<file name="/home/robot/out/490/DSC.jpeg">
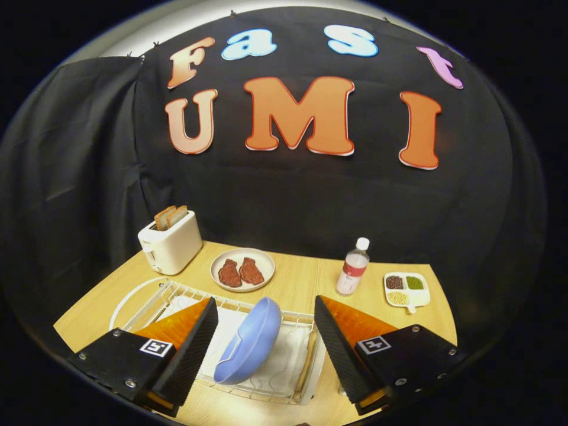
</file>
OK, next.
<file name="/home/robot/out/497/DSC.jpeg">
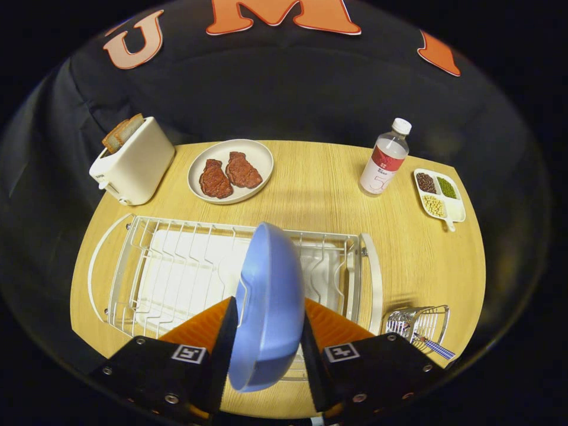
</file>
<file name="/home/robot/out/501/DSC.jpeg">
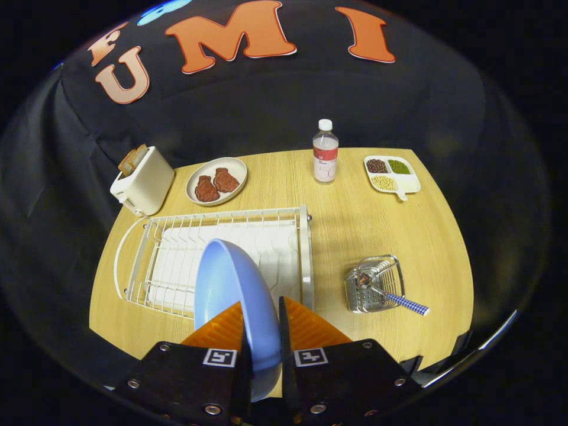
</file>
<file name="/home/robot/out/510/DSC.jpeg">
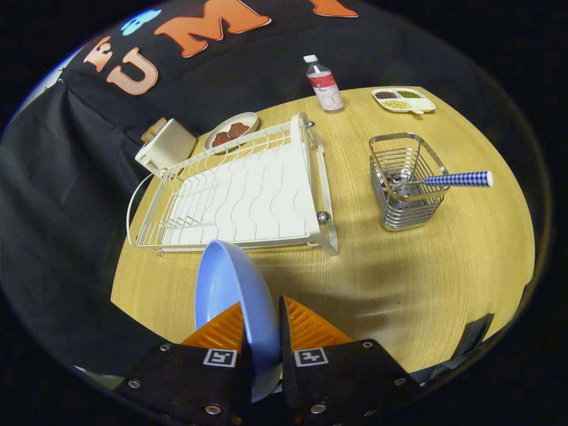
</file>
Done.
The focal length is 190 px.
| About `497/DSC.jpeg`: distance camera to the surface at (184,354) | 5.2 cm |
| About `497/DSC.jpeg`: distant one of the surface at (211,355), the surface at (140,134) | the surface at (140,134) |
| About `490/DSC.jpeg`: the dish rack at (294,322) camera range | 35.5 cm |
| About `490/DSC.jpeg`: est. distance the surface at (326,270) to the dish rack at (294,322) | 23.6 cm |
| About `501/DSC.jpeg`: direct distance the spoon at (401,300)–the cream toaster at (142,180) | 64.4 cm |
